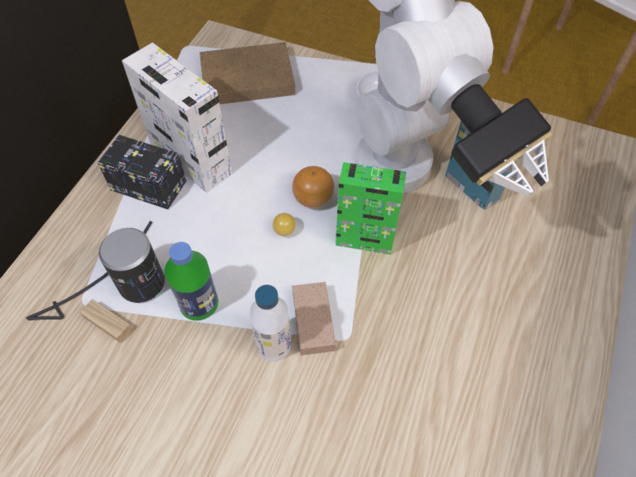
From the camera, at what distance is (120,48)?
1.439 metres

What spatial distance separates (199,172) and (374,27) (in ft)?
5.602

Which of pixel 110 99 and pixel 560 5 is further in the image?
pixel 560 5

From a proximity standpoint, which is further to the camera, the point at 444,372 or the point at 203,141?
the point at 203,141

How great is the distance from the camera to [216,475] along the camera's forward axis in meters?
0.800

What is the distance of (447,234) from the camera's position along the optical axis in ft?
3.327

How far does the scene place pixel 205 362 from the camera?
887mm

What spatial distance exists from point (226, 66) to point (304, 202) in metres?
0.379

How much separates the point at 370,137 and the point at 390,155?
0.162 ft

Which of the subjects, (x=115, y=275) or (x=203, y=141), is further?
(x=203, y=141)

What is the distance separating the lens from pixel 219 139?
99.4cm

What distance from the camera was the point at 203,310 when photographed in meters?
0.903

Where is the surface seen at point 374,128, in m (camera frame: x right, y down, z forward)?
(0.092, -0.179, 0.967)

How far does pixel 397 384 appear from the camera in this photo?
87.0cm

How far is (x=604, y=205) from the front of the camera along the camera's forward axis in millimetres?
1048

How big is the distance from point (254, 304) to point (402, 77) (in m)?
0.356

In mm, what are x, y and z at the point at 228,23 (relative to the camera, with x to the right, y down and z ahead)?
(-374, -899, 2491)
